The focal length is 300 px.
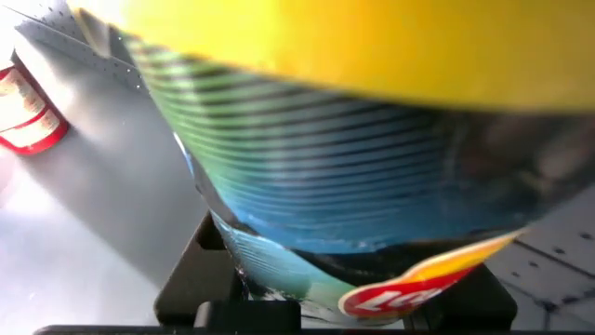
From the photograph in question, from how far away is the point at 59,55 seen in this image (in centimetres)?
57.3

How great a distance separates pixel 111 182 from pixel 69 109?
195 mm

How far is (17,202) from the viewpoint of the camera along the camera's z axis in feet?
1.147

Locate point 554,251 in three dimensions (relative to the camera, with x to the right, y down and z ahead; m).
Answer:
(0.158, 0.053, 0.188)

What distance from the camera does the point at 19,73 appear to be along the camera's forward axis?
316 mm

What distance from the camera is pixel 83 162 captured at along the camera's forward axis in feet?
1.256

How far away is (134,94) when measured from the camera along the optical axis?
467 mm

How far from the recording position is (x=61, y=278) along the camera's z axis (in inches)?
11.24

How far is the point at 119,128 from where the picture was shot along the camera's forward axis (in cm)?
41.9

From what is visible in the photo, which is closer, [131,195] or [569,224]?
[569,224]

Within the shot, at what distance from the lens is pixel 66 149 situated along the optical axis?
1.321 ft

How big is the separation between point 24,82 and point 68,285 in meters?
0.219

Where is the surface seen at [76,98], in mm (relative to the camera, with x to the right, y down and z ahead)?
(-348, -107, 476)

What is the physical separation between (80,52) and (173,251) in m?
0.416

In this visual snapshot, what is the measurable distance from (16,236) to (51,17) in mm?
385

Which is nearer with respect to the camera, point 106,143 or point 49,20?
point 106,143

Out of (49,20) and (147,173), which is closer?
(147,173)
